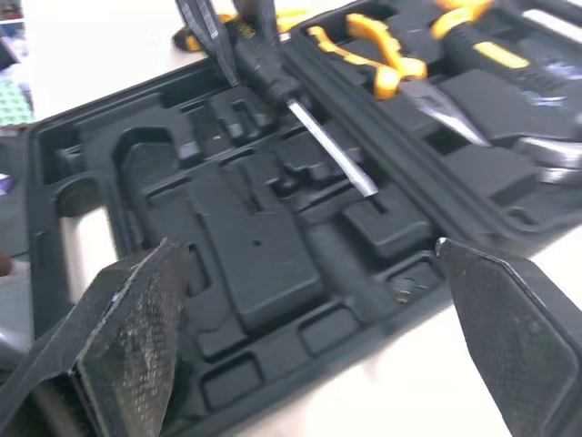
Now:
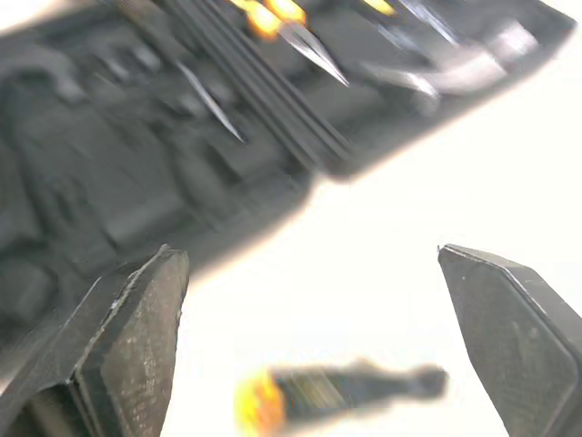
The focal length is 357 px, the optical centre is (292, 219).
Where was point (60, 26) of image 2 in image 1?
[179, 87]
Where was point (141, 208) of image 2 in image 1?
[274, 286]
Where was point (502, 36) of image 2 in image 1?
out of view
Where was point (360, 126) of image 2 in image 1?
[517, 197]
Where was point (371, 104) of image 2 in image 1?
[526, 171]
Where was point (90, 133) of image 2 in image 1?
[213, 196]
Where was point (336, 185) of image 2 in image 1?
hidden
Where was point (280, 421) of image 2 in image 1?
out of view
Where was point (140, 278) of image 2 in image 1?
on the gripper
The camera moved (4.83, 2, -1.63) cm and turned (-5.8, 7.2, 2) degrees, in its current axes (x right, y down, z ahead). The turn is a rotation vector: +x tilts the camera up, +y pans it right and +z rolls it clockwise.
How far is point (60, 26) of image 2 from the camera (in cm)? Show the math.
Match in image 1: (179, 87)
Lens distortion: small
Without the rotation = (179, 87) rotated by (5.8, -7.2, -2) degrees = (115, 41)
Parallax in x = 115 - 60 = 55 px
Pixels from centre = 115 - 292 = -177 px
Depth = (focal length · move right - pixels from centre · move ahead) / parallax = (357 · 4.83 - (-177) · (-1.63)) / 55 = (1724.31 - 288.51) / 55 = 1435.8 / 55 = 26.1 cm
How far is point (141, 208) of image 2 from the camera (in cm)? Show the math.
Match in image 1: (274, 286)
Lens distortion: small
Without the rotation = (274, 286) rotated by (5.8, -7.2, -2) degrees = (231, 251)
Parallax in x = 231 - 141 = 90 px
Pixels from centre = 231 - 292 = -61 px
Depth = (focal length · move right - pixels from centre · move ahead) / parallax = (357 · 4.83 - (-61) · (-1.63)) / 90 = (1724.31 - 99.43) / 90 = 1624.88 / 90 = 18.1 cm
